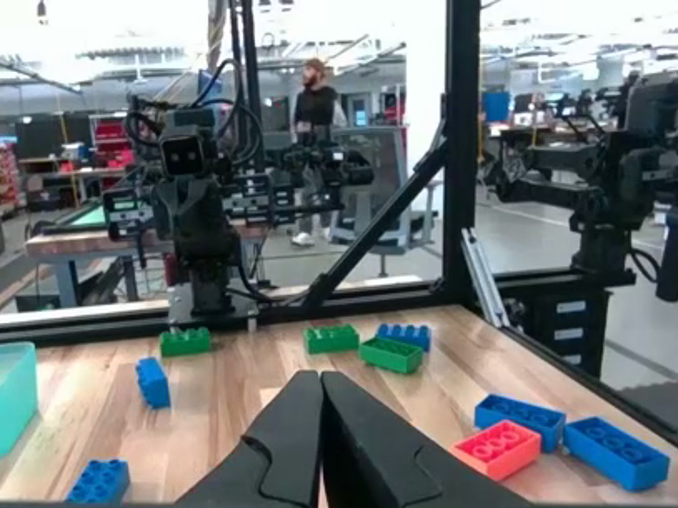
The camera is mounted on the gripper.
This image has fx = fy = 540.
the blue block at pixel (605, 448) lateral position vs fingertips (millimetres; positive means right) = 223
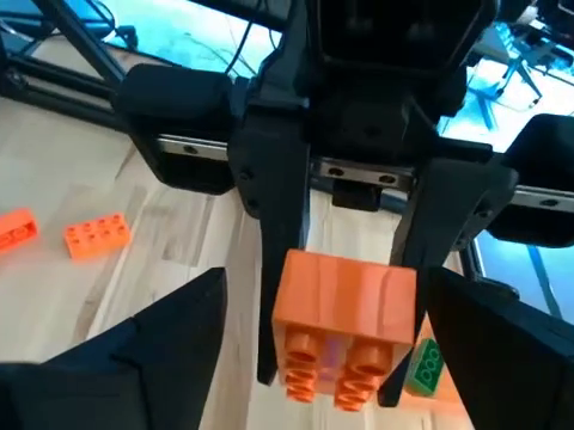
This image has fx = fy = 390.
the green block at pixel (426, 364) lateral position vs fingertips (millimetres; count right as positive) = 151
